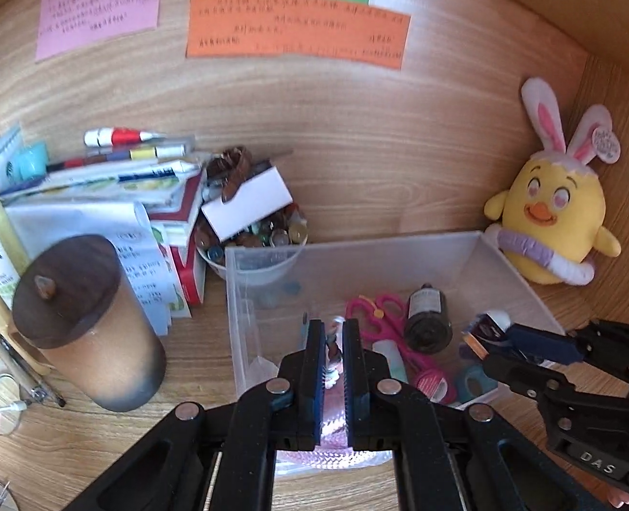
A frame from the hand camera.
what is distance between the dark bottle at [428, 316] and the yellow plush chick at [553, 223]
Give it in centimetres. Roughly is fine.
22 cm
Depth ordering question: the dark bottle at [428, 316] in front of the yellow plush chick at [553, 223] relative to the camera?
yes
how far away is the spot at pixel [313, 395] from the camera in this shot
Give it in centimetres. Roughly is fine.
7 cm
